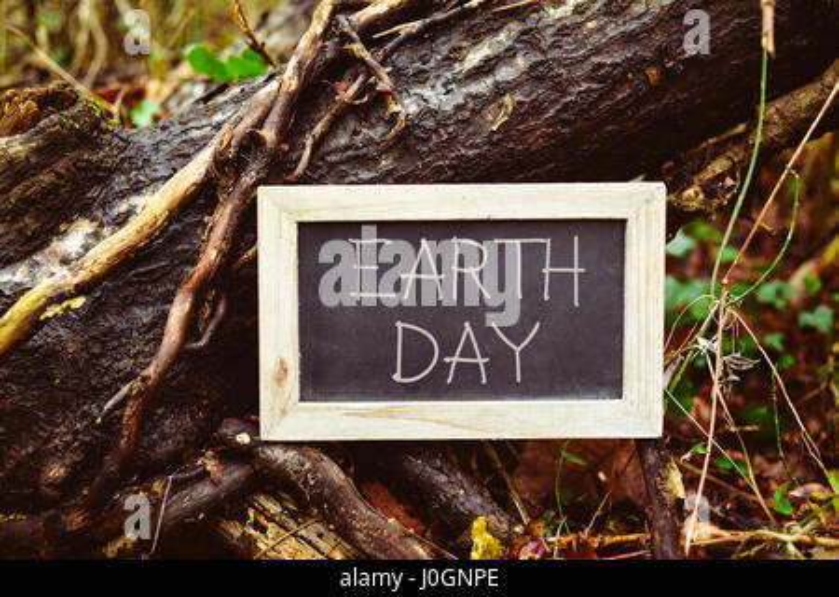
Give me the range from the camera to the spot at pixel x=82, y=377. A rough figure will do. 51 cm
Would you say the twig at x=713, y=422 sits under 100 cm away from the camera? Return a boolean. true
Kindly provide the distance between the twig at x=713, y=422 and the spot at pixel x=137, y=245. A rough figure will do. 36 cm
Estimate depth: the small plant at x=226, y=66. A rough figure will do. 69 cm
Depth reading at the stem at x=748, y=174? A rough figure will do. 52 cm
What's the spatial distance between the stem at x=748, y=174 and the small plant at x=226, y=66? A rough figure will do. 42 cm
